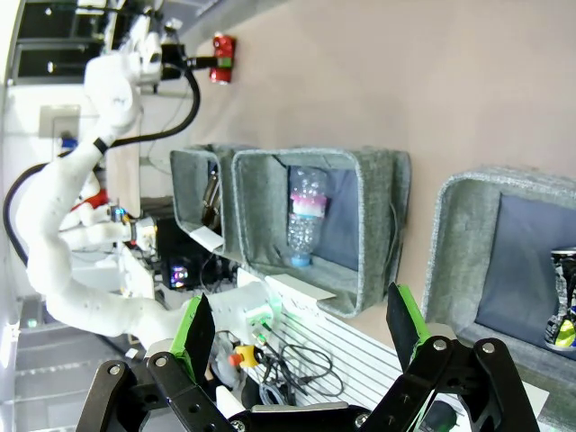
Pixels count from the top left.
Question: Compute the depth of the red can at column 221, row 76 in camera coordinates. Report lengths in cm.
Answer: around 74.8 centimetres

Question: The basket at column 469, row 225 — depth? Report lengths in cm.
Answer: around 32.7 centimetres

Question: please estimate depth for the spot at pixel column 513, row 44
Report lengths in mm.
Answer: around 279 millimetres

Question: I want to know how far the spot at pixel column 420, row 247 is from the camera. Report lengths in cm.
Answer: around 42.2 centimetres

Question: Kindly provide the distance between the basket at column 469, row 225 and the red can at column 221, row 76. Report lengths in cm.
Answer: around 66.6 centimetres

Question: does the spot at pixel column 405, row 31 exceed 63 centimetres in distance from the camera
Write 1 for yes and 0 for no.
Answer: 0

